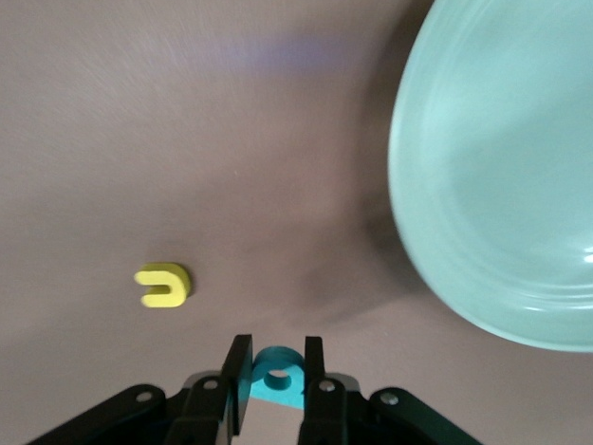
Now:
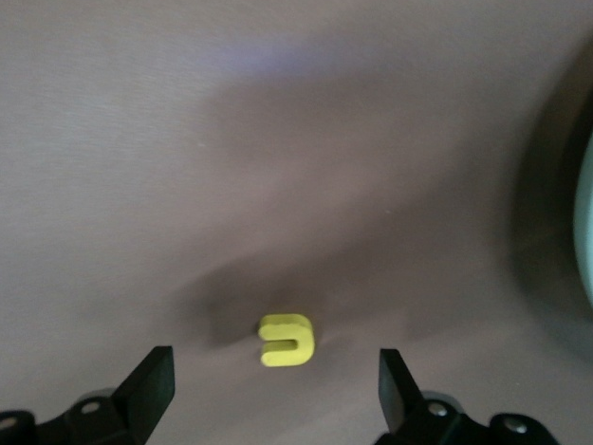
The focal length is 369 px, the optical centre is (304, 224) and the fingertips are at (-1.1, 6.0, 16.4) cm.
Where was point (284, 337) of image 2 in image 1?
[158, 283]
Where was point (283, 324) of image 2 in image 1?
[155, 271]
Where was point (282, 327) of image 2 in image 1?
[155, 274]
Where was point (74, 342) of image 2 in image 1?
out of view
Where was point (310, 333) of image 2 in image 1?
[181, 280]
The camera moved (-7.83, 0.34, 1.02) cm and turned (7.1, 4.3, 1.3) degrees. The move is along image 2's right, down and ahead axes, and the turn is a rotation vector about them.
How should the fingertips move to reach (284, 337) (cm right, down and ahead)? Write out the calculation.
In image 1: (158, 283)
Lens distortion: small
With the camera's turn undone = (158, 283) rotated by (-7.1, -4.3, -1.3) degrees = (122, 338)
Parallax in x = 122 − 284 = -162 px
Pixels from centre = 122 − 304 = -182 px
Depth = (focal length × move right − pixels from centre × move ahead) / parallax = (369 × (-7.83) − (-182) × 1.02) / (-162) = (-2889.27 − (-185.64)) / (-162) = -2703.63 / (-162) = 16.7 cm
Right of the camera = (x − centre x) × depth / focal length = (284 − 304) × 16.7 / 369 = -0.9 cm
Down from the camera = (y − centre y) × depth / focal length = (337 − 224) × 16.7 / 369 = 5.1 cm
Offset = (right, down, depth) − fingertips = (-0.9, 5.1, 16.7) − (-1.1, 6.0, 16.4) = (0.2, -0.9, 0.3) cm
If I closed now, would that point be between the fingertips? yes
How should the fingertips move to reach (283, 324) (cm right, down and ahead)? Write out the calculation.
In image 1: (155, 271)
Lens distortion: small
With the camera's turn undone = (155, 271) rotated by (-7.1, -4.3, -1.3) degrees = (119, 325)
Parallax in x = 119 − 283 = -164 px
Pixels from centre = 119 − 304 = -185 px
Depth = (focal length × move right − pixels from centre × move ahead) / parallax = (369 × (-7.83) − (-185) × 1.02) / (-164) = (-2889.27 − (-188.7)) / (-164) = -2700.57 / (-164) = 16.5 cm
Right of the camera = (x − centre x) × depth / focal length = (283 − 304) × 16.5 / 369 = -0.9 cm
Down from the camera = (y − centre y) × depth / focal length = (324 − 224) × 16.5 / 369 = 4.5 cm
Offset = (right, down, depth) − fingertips = (-0.9, 4.5, 16.5) − (-1.1, 6.0, 16.4) = (0.2, -1.5, 0.1) cm
If I closed now, would that point be between the fingertips? maybe
